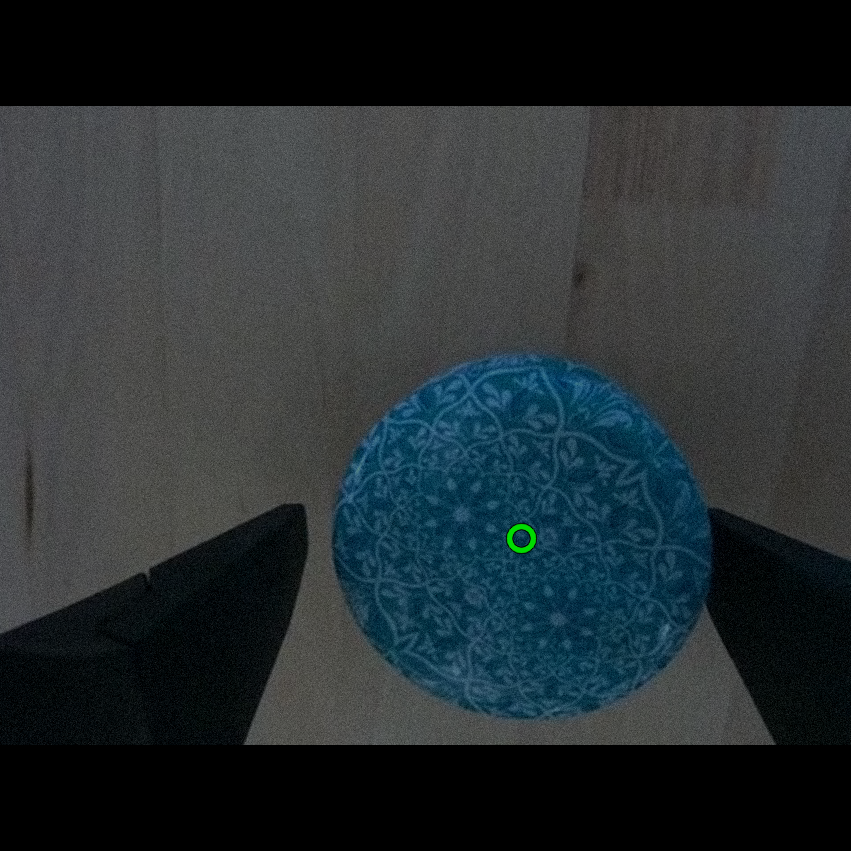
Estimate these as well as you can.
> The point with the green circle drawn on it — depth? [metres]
0.095 meters.
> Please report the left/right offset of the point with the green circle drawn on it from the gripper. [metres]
0.003 meters right.
